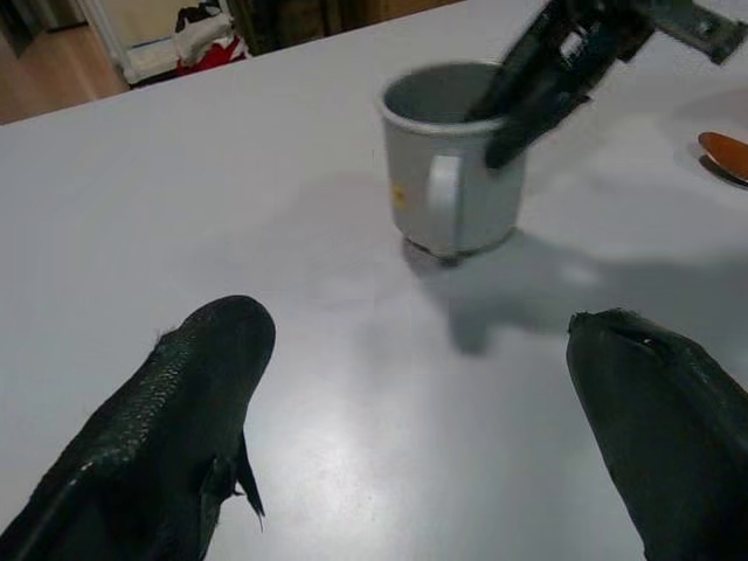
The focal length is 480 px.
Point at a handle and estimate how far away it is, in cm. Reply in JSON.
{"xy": [442, 198], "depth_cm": 24.0}
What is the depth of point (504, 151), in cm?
23.5
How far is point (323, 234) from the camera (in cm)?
34.7
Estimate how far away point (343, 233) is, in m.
0.34
